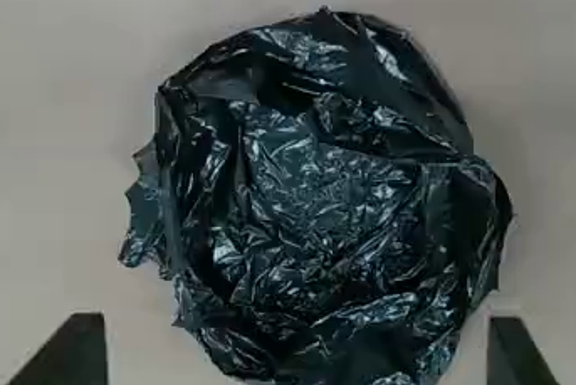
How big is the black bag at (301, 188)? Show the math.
Actual size ≈ 36.0 cm
Edge pixels: (190, 63), (451, 357)
Size in the image = √((451 − 190)² + (357 − 63)²) = 393 px
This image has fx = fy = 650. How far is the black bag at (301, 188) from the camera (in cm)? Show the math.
Distance = focal length × actual size ÷ size in the image = 650 × 36.0 ÷ 393 = 59.5 cm
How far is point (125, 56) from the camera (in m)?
0.588
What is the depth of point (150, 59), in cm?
58.9
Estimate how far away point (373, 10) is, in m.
0.577
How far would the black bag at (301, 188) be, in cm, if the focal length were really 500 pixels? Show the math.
Distance = focal length × actual size ÷ size in the image = 500 × 36.0 ÷ 393 = 45.8 cm
